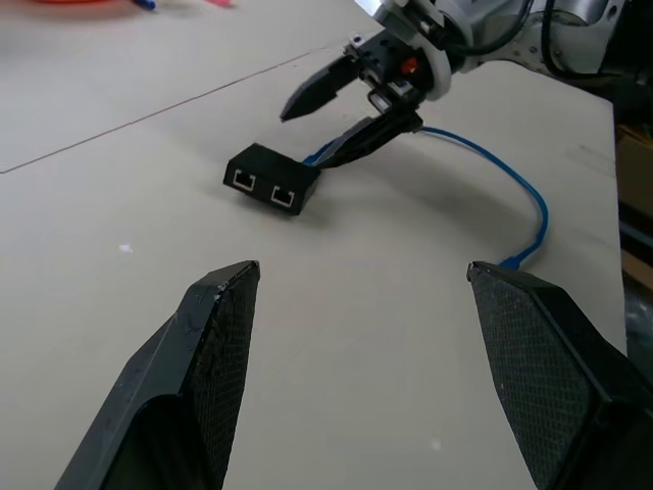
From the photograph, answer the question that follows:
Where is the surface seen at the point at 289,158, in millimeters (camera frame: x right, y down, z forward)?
(-28, -65, 299)

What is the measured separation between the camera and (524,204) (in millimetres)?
379

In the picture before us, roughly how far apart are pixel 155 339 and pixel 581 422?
6.8cm

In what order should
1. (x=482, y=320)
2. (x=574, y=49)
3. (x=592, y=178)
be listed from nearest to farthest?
1. (x=482, y=320)
2. (x=574, y=49)
3. (x=592, y=178)

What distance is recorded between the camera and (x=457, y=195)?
35.6 cm

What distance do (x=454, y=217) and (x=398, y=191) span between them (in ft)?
0.166

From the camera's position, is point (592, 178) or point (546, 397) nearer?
point (546, 397)

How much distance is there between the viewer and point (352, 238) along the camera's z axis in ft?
0.920

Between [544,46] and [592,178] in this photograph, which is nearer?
[544,46]

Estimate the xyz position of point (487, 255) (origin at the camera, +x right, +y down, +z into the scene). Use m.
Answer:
(0.123, 0.008, 0.309)

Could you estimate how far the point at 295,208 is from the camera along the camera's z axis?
0.278 meters

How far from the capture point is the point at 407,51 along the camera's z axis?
0.898 feet

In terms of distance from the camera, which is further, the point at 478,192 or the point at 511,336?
the point at 478,192

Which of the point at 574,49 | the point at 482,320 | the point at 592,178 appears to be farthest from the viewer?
the point at 592,178

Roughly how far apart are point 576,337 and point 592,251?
0.335 metres

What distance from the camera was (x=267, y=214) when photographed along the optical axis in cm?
27.7

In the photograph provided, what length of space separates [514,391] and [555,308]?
0.062ft

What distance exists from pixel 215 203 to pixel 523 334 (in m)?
0.230

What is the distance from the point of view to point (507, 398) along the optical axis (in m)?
0.081

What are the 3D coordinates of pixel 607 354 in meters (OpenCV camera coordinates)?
(0.043, 0.017, 0.062)

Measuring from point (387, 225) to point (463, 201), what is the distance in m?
0.094

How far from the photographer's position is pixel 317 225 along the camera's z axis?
0.281 m

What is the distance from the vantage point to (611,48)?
0.857ft
